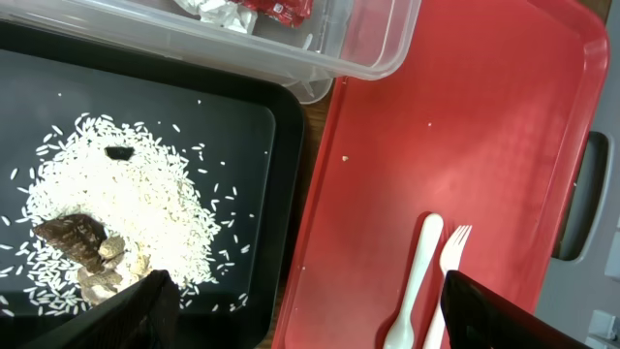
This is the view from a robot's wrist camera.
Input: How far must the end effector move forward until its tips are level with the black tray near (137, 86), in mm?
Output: 138 millimetres.
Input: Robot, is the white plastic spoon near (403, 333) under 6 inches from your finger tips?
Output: No.
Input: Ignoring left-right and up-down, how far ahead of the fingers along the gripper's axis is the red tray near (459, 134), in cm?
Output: 21.5 centimetres.
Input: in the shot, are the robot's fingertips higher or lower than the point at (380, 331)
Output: Higher.
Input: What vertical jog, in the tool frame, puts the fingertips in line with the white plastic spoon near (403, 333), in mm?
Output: Down 196 millimetres.
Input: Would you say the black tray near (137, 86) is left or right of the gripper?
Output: Left.
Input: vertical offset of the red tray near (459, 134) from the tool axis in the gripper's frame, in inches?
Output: Down 0.9 inches.
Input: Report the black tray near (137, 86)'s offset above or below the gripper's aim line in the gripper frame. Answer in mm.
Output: Up 35 millimetres.
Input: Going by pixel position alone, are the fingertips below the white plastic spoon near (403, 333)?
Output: No.
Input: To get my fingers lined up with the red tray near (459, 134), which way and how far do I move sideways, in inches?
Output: Right 5.6 inches.
